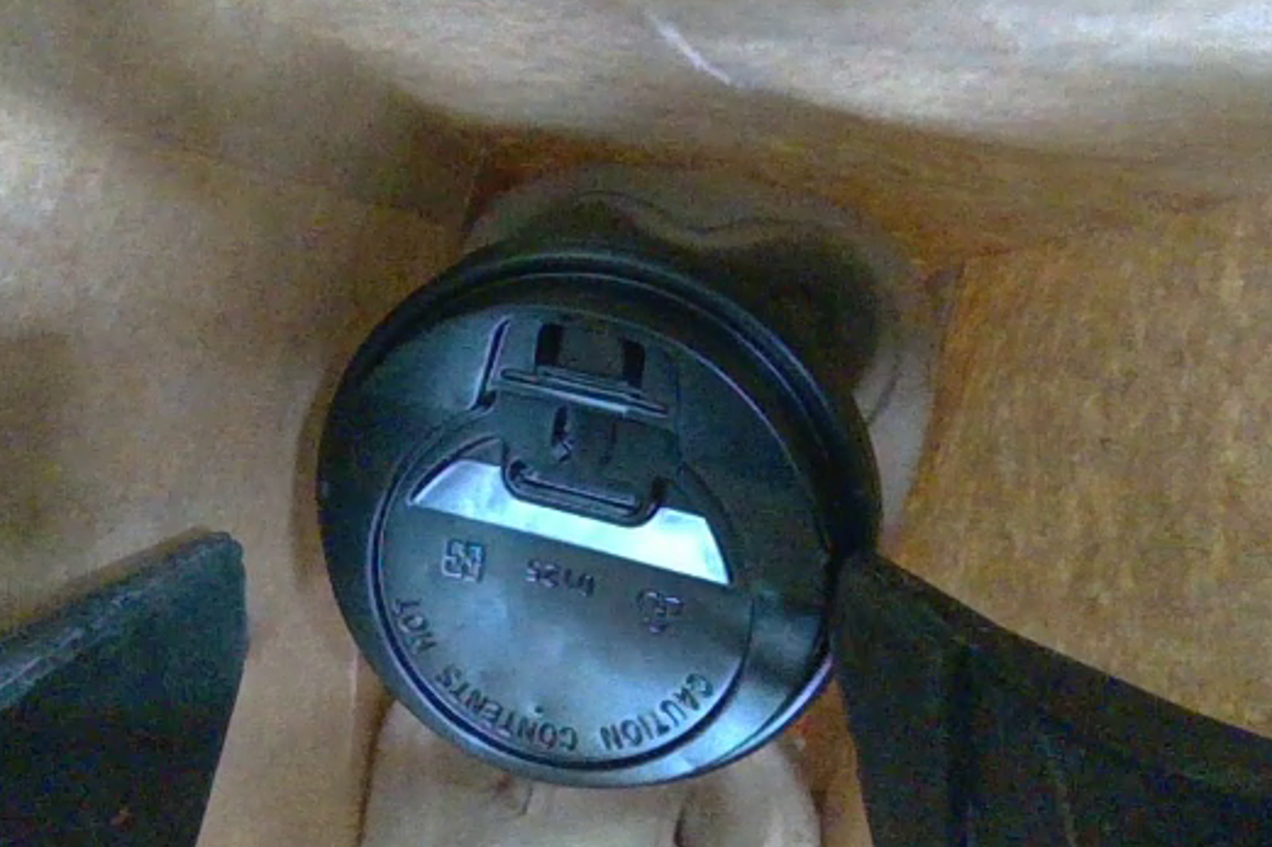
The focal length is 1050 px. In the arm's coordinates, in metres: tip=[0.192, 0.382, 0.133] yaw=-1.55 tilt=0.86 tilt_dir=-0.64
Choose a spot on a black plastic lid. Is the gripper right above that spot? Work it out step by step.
Black plastic lid: pixel (599, 489)
Spot straight below the gripper: (486, 536)
Error right in the image ≈ 0.012 m
Error up in the image ≈ 0.008 m
Image right, in the arm's axes = (cos(yaw), sin(yaw)) = (cos(-1.55), sin(-1.55)) = (0.021, -1.000)
Image up, in the arm's axes = (-sin(yaw), cos(yaw)) = (1.000, 0.021)
Move = error right * image right + error up * image up = 0.012 * (0.021, -1.000) + 0.008 * (1.000, 0.021) = (0.008, -0.012) m
Goal = tip + move = (0.192, 0.382) + (0.008, -0.012) = (0.200, 0.370) m
Distance to move = sqrt(0.008^2 + (-0.012)^2) = 0.014 m
Lined up (within 0.02 m)? 0.014 < 0.02, so yes
